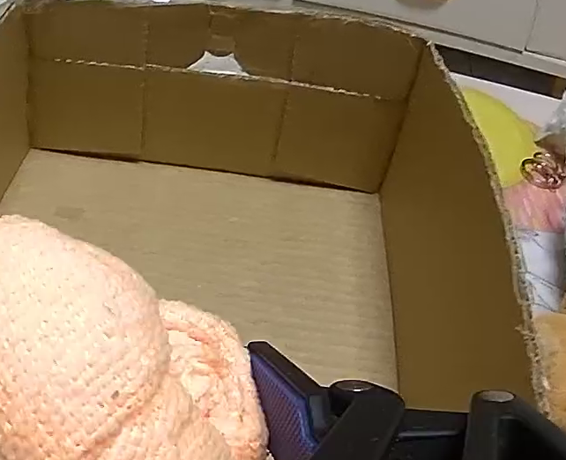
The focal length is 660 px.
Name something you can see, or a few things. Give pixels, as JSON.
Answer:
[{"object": "box", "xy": [438, 164]}]

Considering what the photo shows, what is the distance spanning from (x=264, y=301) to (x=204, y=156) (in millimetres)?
85

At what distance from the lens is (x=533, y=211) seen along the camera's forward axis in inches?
14.41

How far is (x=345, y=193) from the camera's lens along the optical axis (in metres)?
0.326

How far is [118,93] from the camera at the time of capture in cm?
29.8

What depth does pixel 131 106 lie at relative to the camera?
30.2 centimetres

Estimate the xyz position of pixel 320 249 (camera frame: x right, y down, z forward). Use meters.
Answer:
(0.017, 0.009, 0.297)

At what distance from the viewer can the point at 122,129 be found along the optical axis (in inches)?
12.18

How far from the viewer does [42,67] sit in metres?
0.288

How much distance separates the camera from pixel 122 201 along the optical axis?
301 mm

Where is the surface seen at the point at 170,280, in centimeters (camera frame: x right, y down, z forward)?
(-4.5, 2.1, 27.1)

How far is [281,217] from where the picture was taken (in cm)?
30.9
